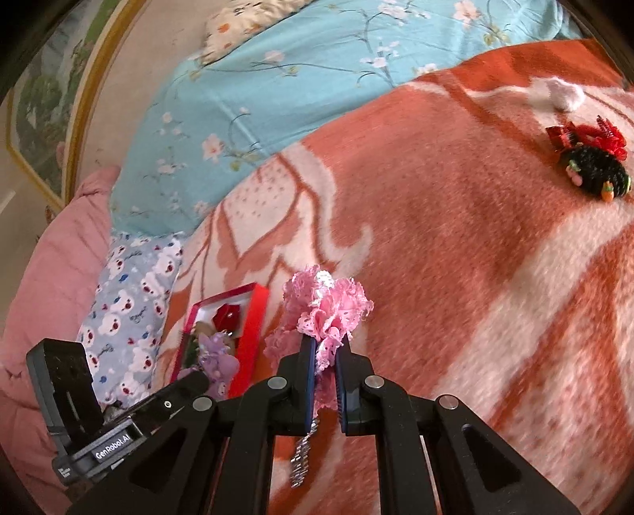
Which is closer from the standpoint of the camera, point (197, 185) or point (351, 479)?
point (351, 479)

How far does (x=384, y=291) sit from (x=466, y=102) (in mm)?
295

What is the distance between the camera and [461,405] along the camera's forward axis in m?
0.06

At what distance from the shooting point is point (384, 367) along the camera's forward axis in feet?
0.59

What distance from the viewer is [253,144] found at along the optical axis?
426mm

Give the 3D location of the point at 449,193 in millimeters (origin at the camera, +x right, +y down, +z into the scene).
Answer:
(126, -78, 208)

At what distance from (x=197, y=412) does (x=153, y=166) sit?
2.038 ft

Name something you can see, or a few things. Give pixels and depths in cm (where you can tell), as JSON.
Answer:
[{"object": "purple flower hair tie", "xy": [220, 363]}, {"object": "pink flower clip", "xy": [327, 305], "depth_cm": 11.3}]

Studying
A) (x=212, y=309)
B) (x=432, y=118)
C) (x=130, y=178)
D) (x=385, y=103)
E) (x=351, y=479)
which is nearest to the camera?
(x=351, y=479)

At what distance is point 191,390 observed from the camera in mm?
152

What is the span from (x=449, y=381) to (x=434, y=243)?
12.1cm

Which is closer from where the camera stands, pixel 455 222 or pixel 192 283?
pixel 455 222

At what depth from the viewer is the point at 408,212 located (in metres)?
0.24

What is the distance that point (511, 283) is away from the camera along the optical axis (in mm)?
134

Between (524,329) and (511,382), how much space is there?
0.04 metres

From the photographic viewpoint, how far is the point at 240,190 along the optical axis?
466mm

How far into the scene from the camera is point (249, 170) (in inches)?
18.66

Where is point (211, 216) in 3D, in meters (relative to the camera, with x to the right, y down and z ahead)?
(-0.267, -0.135, 0.536)
